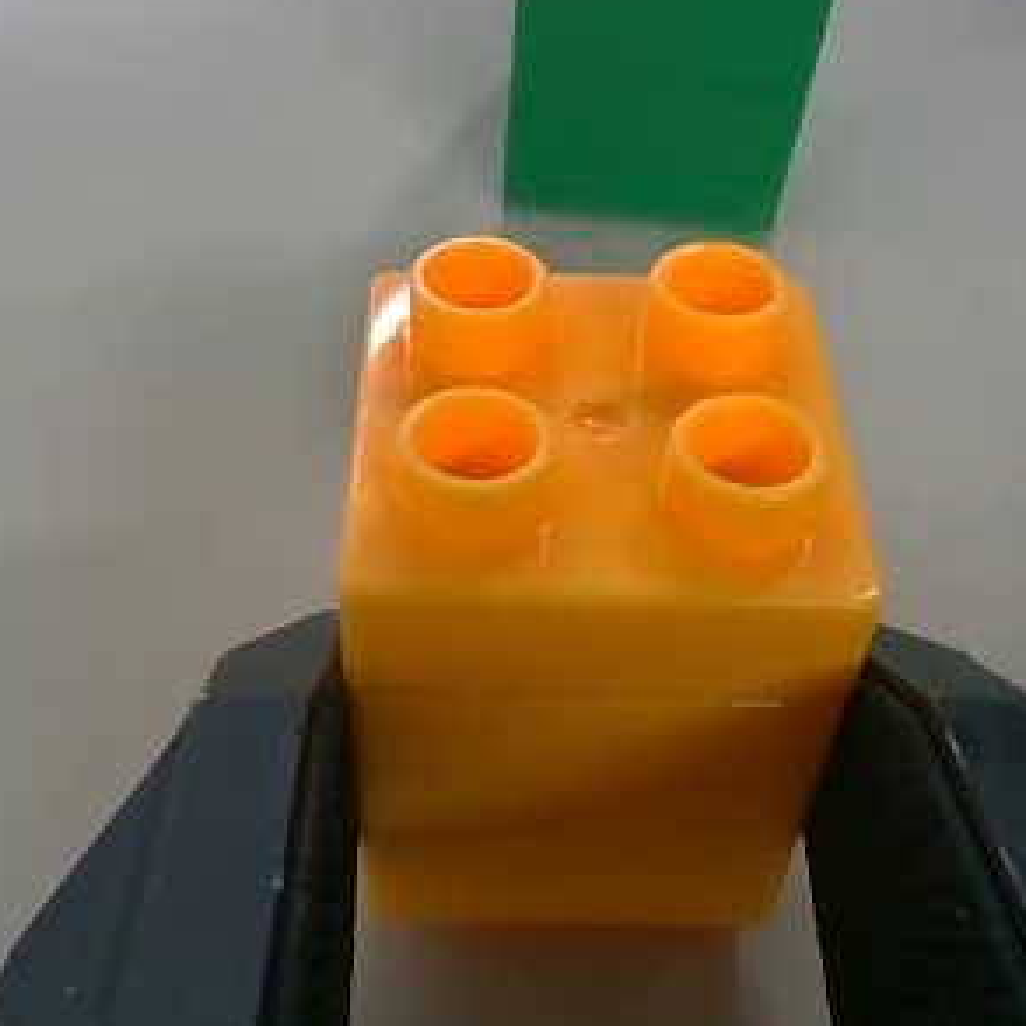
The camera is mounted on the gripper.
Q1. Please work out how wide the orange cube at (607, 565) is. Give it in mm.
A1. 31 mm

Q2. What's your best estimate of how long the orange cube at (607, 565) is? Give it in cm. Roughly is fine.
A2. 5 cm

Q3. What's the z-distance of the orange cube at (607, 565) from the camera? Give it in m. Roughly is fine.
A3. 0.08 m

